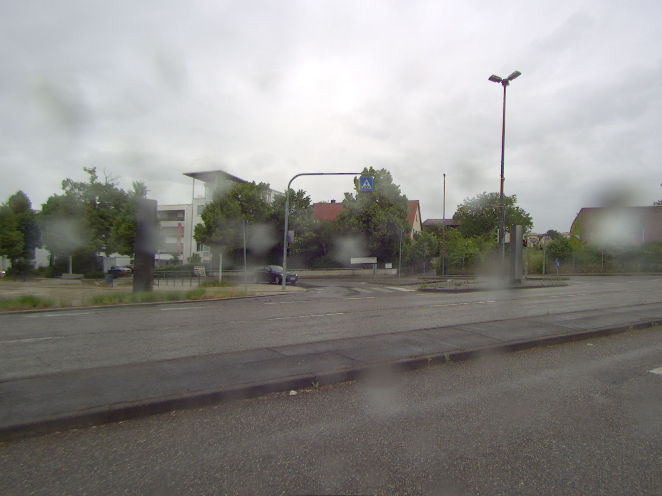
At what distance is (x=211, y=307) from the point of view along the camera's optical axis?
10.9m

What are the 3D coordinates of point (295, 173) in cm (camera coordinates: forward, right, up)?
(2339, -204, 409)

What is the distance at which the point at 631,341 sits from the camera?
688 cm

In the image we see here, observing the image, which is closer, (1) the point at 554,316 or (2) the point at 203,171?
(1) the point at 554,316

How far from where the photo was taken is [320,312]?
9973 millimetres

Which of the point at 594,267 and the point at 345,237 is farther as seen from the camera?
the point at 345,237

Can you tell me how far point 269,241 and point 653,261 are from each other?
38906 millimetres

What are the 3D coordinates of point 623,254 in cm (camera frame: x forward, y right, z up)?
(3752, 2723, -55)

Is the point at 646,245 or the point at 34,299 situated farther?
the point at 646,245

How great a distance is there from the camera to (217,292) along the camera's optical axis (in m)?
14.8

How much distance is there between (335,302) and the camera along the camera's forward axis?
39.0 feet

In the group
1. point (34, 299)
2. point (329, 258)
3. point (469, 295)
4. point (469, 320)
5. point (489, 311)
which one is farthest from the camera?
point (329, 258)

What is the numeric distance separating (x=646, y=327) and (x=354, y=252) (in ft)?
128

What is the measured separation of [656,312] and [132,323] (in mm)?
11532

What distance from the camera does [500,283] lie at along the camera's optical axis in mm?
18722

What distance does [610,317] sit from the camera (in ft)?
27.7

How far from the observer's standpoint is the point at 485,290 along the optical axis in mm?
15852

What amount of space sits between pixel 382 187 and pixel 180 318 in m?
36.1

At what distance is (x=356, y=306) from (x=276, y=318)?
2.74 m

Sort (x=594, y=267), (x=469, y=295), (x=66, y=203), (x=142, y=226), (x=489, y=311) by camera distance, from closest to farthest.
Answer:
1. (x=489, y=311)
2. (x=469, y=295)
3. (x=142, y=226)
4. (x=66, y=203)
5. (x=594, y=267)

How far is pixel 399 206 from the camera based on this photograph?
43716mm

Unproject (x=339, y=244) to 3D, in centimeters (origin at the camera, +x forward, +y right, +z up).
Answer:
(4665, 102, 44)

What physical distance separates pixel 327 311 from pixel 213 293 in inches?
244
